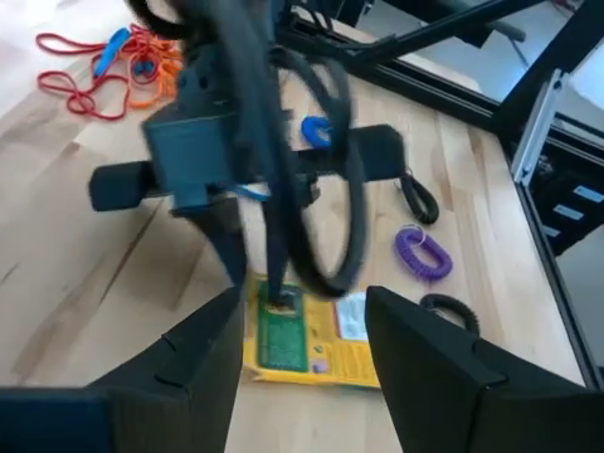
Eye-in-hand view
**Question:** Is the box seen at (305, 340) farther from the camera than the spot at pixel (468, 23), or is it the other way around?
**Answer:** spot at pixel (468, 23)

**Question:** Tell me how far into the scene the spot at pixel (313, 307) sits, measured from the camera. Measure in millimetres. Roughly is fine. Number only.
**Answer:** 271

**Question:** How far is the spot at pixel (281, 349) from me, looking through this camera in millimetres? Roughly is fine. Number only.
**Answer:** 245

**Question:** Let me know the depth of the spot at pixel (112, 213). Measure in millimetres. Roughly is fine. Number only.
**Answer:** 280

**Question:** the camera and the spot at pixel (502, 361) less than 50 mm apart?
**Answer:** no

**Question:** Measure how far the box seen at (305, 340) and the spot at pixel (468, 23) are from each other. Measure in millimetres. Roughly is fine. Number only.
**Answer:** 463

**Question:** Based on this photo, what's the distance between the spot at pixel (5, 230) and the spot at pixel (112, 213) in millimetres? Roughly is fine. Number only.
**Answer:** 66

